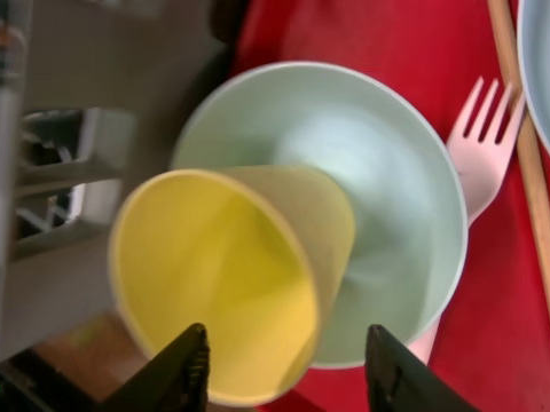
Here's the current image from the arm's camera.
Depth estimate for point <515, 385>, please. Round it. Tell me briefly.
Approximately 7 inches.
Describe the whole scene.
A cup is tilted over a pale green bowl, with two dark gripper fingers reaching in from the bottom edge. A pale pink fork and a thin wooden stick lie on a red surface to the right. The left side shows a blurry grey structure with openings in it.
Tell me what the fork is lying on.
The fork is lying on the red surface, partly hidden by the bowl.
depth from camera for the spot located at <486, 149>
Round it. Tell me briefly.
Roughly 6 inches.
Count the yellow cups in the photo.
There is one yellow cup.
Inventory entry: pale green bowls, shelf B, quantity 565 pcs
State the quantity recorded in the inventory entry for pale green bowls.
The recorded quantity is 565 pcs.
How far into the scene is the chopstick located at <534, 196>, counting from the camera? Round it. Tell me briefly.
Looks like 6 inches.
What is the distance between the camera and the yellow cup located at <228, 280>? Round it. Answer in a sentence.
It's roughly 6 inches from the lens.
